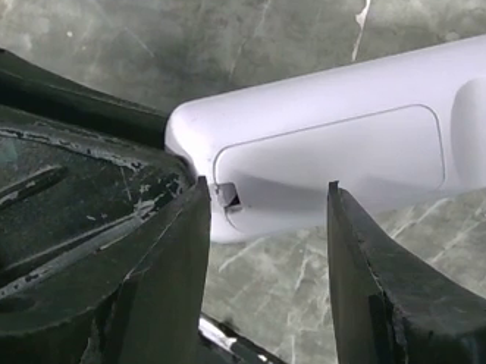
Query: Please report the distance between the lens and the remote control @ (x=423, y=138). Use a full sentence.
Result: From the viewpoint of this photo, the remote control @ (x=423, y=138) is 147 millimeters away.
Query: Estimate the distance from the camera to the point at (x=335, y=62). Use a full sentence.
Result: From where the picture was taken, the point at (x=335, y=62) is about 216 millimeters away.
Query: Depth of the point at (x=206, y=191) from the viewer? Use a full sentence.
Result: Along the camera's viewing axis, the point at (x=206, y=191) is 147 millimeters out.
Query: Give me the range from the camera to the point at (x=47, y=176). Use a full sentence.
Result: From the look of it, the point at (x=47, y=176) is 160 millimeters from the camera.
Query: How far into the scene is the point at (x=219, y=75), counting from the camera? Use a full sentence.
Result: From the lens, the point at (x=219, y=75) is about 249 millimeters away.
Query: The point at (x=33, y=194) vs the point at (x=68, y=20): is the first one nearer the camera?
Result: yep
